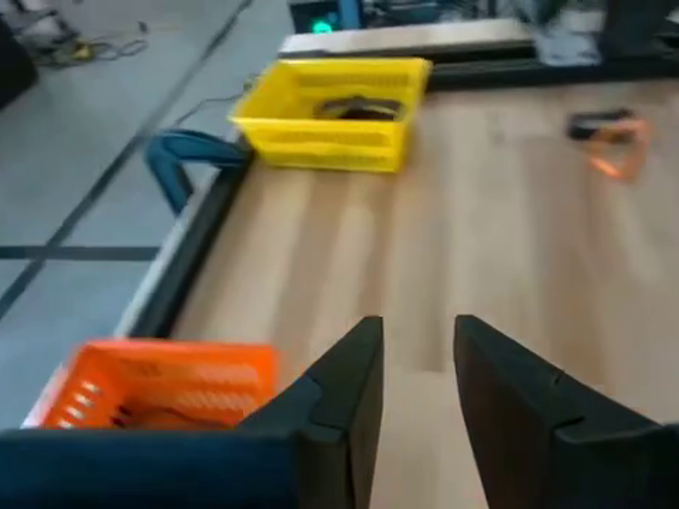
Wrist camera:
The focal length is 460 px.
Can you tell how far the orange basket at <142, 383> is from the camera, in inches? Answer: approx. 9.8in
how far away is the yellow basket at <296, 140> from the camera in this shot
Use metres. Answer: approx. 0.391m
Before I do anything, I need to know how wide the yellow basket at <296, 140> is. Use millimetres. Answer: approx. 155mm
